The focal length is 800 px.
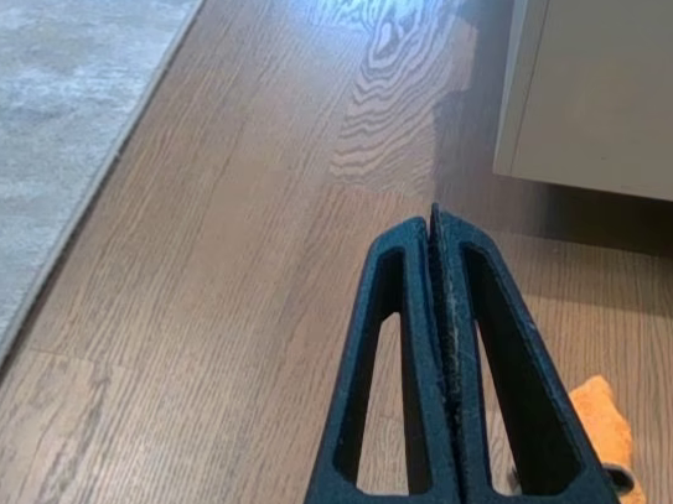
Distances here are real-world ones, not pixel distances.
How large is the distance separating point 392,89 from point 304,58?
0.144 m

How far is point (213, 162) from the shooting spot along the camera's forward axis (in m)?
1.048

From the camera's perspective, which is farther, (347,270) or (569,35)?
(347,270)

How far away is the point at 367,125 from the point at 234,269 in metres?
0.297

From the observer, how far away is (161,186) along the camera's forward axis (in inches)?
40.22

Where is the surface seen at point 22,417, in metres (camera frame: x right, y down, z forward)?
(-0.321, 0.169, 0.819)

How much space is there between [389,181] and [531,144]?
0.782ft

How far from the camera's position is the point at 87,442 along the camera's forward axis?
80.2 cm

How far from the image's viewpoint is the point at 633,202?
1.012 metres

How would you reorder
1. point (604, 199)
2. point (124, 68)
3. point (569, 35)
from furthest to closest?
point (124, 68) > point (604, 199) > point (569, 35)

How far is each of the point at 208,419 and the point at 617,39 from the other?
1.775ft

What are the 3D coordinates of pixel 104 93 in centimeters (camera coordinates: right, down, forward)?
(-32.3, -22.2, 112.3)

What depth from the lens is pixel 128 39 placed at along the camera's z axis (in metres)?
1.200

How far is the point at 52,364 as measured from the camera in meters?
0.859

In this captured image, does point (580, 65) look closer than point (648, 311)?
Yes

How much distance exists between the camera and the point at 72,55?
3.862 ft

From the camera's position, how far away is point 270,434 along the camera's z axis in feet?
2.648

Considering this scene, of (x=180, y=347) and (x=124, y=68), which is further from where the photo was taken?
(x=124, y=68)

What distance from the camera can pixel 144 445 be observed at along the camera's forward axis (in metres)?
0.800

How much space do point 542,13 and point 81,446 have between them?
607mm

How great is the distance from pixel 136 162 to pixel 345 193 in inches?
10.81

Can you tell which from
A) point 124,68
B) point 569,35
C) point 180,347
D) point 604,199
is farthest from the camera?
point 124,68

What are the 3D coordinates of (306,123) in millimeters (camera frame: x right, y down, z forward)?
(-42, -178, 1098)
